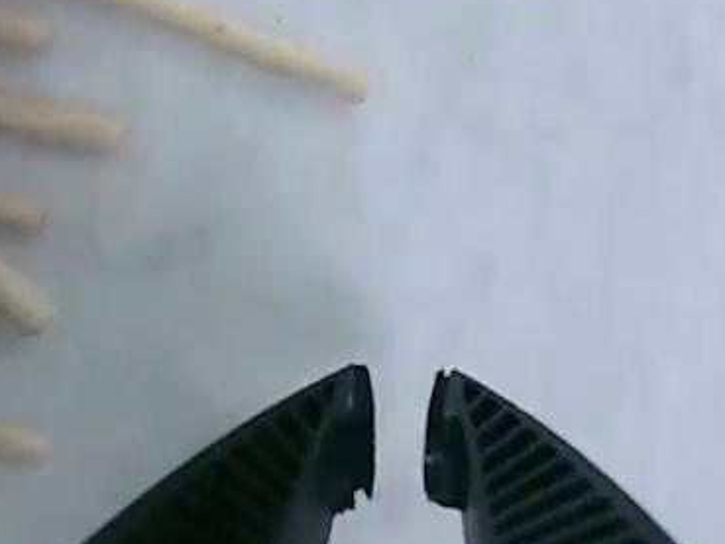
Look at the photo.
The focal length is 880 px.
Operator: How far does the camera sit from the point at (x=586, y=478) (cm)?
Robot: Roughly 10.7 centimeters
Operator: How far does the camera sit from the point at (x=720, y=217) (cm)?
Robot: Roughly 16.5 centimeters
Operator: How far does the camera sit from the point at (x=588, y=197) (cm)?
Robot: Roughly 16.2 centimeters
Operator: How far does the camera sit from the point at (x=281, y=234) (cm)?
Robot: Roughly 16.1 centimeters
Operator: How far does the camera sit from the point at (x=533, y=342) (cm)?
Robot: Roughly 16.3 centimeters
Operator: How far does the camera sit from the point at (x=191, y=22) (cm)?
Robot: Roughly 15.8 centimeters
